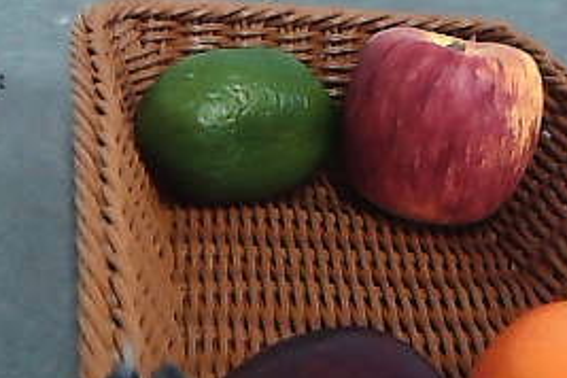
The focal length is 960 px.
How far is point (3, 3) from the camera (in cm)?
55.8
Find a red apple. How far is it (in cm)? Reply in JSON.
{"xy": [438, 109], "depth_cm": 33.4}
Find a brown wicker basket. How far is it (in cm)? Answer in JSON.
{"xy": [190, 285], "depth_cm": 32.7}
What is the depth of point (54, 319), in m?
0.323
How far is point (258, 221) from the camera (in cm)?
36.3
